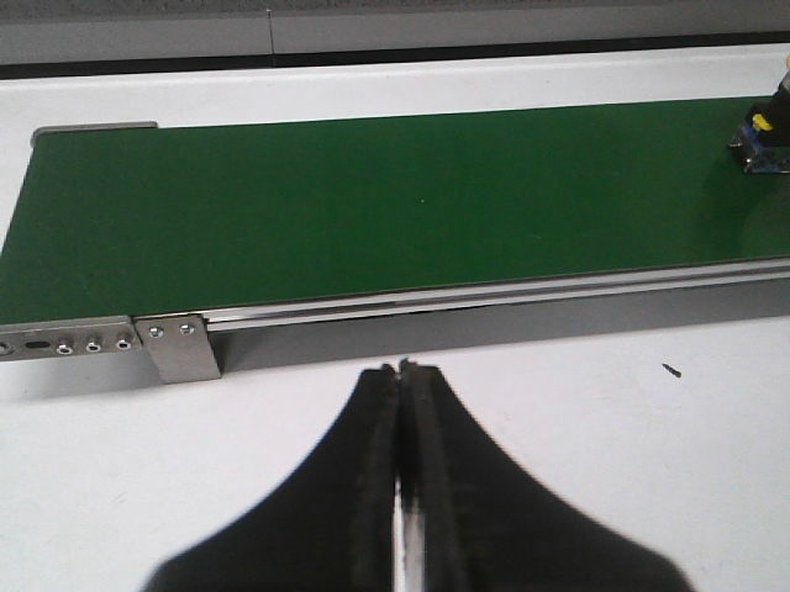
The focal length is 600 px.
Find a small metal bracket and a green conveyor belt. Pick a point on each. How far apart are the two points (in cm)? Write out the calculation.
Small metal bracket: pixel (177, 344), depth: about 33.8 cm
Green conveyor belt: pixel (188, 218), depth: about 36.1 cm
Gap across the image: about 7.2 cm
Depth gap = 36.1 - 33.8 = 2.3 cm
Straight-line distance = sqrt(gap across the image^2 + depth gap^2) = sqrt(7.2^2 + 2.3^2) = 7.6 cm
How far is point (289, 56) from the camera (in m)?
0.577
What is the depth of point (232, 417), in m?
0.360
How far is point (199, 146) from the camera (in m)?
0.401
